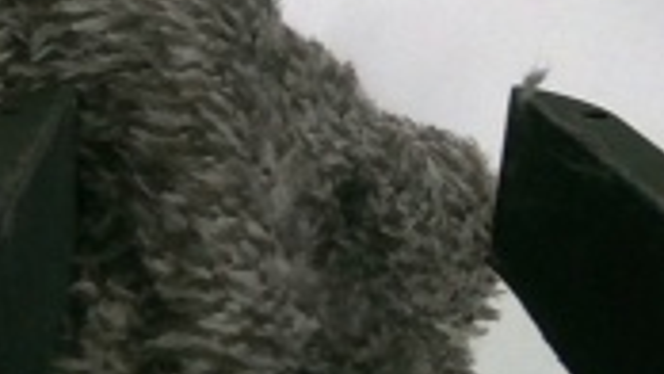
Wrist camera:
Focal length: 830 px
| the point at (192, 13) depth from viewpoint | 8.1 centimetres |
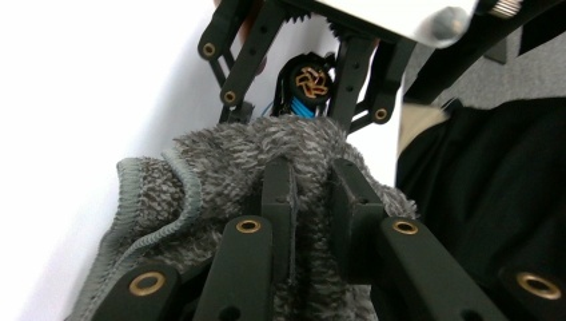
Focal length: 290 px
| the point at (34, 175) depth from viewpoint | 16.8 centimetres |
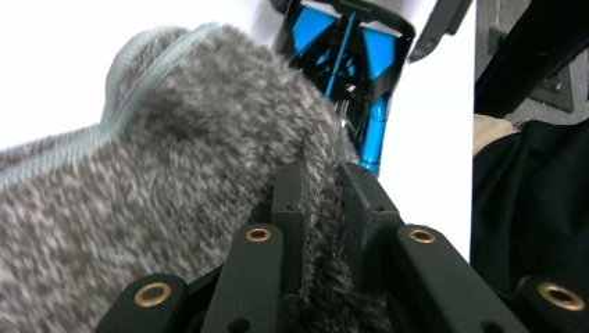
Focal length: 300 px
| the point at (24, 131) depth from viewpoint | 14.0 centimetres |
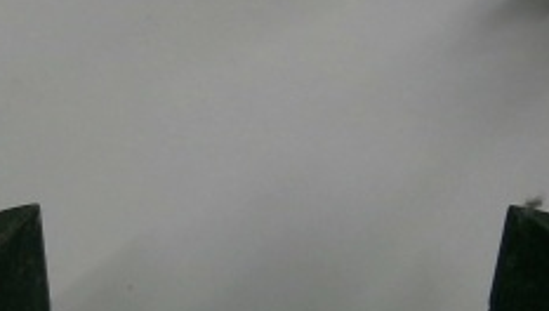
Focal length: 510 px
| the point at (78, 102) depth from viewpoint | 19.3 centimetres |
